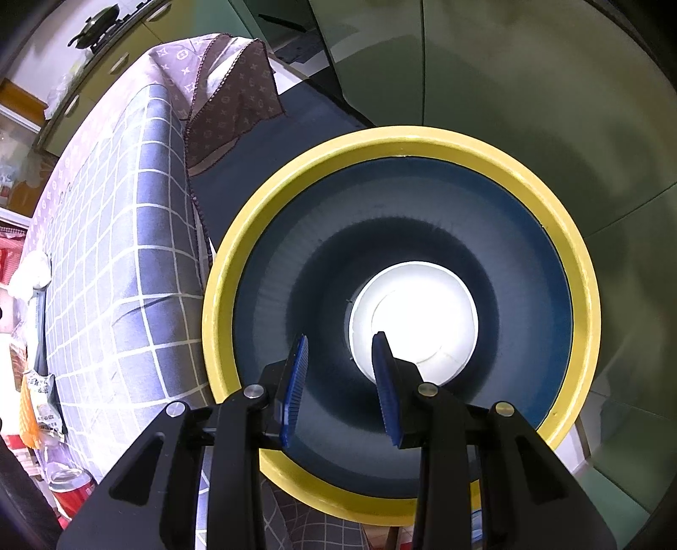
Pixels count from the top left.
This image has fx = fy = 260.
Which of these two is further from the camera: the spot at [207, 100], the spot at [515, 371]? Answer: the spot at [207, 100]
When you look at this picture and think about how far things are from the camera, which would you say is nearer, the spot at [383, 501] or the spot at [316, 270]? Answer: the spot at [383, 501]
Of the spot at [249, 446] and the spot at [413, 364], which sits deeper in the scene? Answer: the spot at [413, 364]
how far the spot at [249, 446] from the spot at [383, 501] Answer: about 11.4 cm
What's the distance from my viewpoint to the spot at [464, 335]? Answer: about 17.2 cm
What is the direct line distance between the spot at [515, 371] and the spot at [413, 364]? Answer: about 10.0 cm
